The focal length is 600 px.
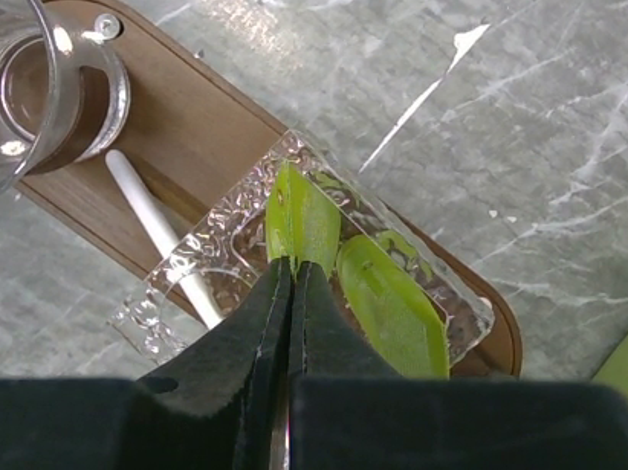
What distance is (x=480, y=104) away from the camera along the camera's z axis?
308 mm

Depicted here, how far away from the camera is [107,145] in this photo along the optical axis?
11.01 inches

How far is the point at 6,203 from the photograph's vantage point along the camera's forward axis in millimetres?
311

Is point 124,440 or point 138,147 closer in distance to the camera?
point 124,440

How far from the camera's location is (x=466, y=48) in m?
0.303

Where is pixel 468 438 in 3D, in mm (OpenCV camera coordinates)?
(8, 11, 32)

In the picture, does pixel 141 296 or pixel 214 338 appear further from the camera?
pixel 141 296

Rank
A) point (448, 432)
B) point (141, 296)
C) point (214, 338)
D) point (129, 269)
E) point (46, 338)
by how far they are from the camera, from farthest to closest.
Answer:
point (46, 338), point (129, 269), point (141, 296), point (214, 338), point (448, 432)

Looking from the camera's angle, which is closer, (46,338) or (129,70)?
(129,70)

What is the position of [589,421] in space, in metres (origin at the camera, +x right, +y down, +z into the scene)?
(0.015, 0.010, 0.033)

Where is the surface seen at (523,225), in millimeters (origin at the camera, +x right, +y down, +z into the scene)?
(112, -6, 320)

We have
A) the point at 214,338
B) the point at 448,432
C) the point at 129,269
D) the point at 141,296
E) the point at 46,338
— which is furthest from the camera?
the point at 46,338

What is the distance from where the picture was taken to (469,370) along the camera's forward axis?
30.2 centimetres

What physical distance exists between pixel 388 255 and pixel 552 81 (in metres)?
0.166

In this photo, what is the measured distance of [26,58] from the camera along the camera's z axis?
0.880ft

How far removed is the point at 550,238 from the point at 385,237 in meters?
0.144

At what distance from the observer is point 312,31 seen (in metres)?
0.299

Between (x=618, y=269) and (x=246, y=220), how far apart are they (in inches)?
8.77

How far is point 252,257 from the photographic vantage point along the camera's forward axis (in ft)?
0.698

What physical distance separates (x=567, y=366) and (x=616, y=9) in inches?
7.59

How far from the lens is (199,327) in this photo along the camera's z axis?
21.8cm

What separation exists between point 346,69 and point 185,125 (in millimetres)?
86

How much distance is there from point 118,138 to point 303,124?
0.091 m
